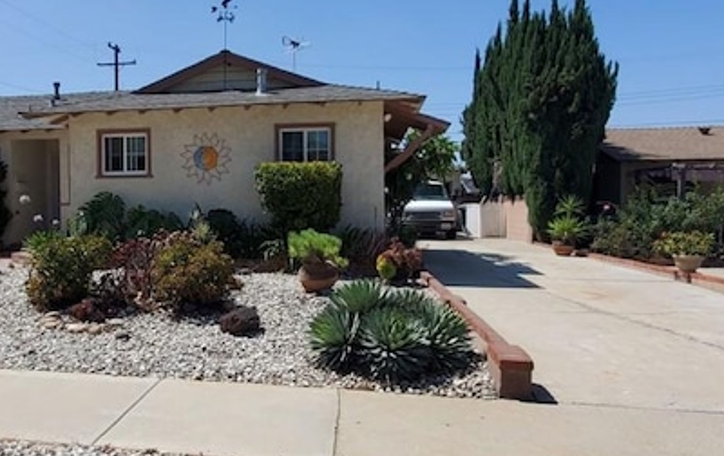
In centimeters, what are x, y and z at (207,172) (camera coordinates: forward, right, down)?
(1369, -351, -125)

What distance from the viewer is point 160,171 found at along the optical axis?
13.8m

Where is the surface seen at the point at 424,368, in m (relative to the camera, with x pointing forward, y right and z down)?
(5.66, 0.57, 1.29)

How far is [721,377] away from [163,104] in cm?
1146

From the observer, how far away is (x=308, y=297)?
8.80 metres

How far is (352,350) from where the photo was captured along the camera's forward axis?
5.85 meters

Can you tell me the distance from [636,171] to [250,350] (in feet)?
63.8

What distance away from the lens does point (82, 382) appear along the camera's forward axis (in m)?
5.46

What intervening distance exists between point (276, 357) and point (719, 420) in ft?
12.7

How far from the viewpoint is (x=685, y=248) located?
14.7 metres

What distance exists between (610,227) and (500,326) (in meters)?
10.7

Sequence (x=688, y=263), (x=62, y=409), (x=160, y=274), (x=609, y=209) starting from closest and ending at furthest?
(x=62, y=409) < (x=160, y=274) < (x=688, y=263) < (x=609, y=209)

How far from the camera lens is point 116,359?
20.0 feet

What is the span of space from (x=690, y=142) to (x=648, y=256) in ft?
33.4

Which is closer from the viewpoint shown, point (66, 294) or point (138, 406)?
point (138, 406)

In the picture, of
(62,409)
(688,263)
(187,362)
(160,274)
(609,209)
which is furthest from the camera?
(609,209)

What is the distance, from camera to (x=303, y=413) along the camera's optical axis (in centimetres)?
481

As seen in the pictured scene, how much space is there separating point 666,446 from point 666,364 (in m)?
2.35

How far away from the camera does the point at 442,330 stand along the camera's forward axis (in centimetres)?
587

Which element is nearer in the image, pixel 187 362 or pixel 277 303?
pixel 187 362

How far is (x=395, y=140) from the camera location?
18.7 metres

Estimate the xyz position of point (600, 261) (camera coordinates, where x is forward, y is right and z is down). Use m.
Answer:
(16.73, 6.36, 0.90)

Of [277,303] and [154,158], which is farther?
[154,158]
